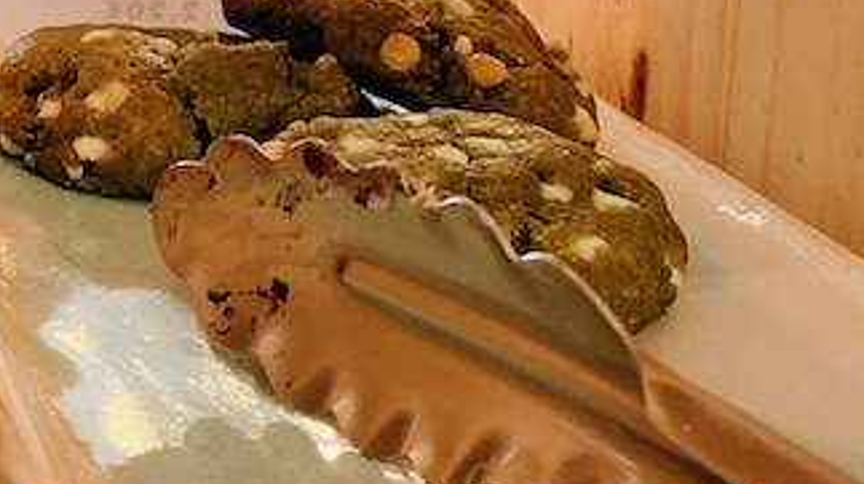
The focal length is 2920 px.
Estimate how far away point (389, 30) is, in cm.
57.2
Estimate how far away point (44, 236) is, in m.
0.550
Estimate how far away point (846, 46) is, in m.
0.577
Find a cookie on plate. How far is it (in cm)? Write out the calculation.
Position in the image: (530, 193)
Opposite edges: (295, 124), (686, 268)
Size in the image = √((686 − 295)² + (268 − 124)²) = 417 px
Real size ≈ 7.5 cm
Distance from the camera = focal length × real size / size in the image = 2920 × 7.5 / 417 = 52.5 cm
